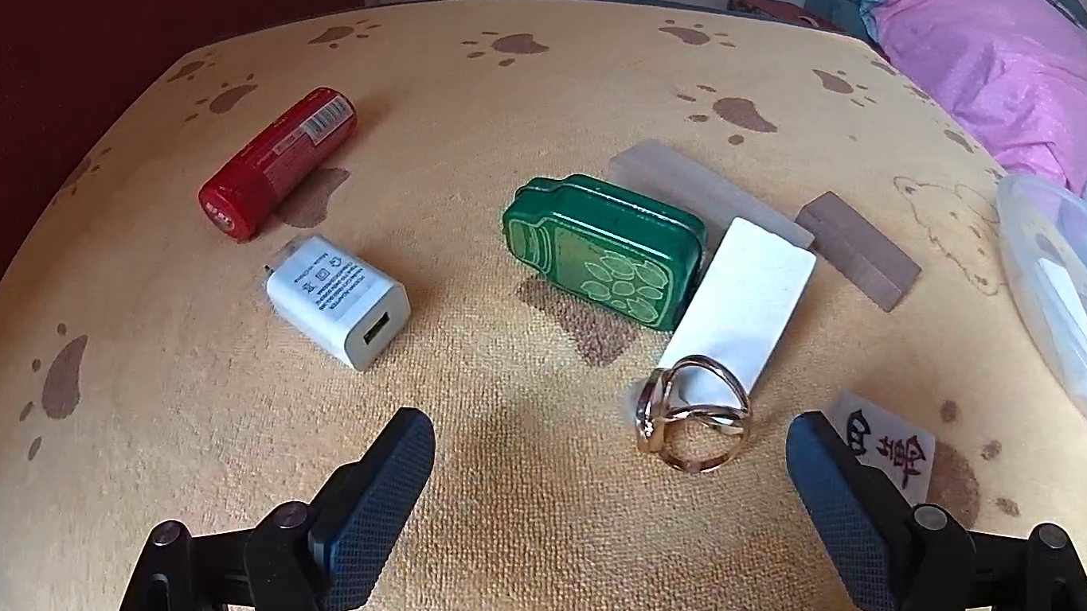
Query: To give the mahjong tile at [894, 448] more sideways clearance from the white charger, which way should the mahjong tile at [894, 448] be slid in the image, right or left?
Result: right
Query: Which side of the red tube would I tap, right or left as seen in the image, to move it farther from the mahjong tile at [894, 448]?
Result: right
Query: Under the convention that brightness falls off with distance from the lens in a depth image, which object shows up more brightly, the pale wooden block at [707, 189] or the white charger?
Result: the white charger
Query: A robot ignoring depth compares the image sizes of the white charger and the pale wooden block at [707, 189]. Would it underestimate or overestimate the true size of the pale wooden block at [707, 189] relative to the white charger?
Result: underestimate
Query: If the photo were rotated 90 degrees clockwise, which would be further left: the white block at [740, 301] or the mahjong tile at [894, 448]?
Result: the mahjong tile
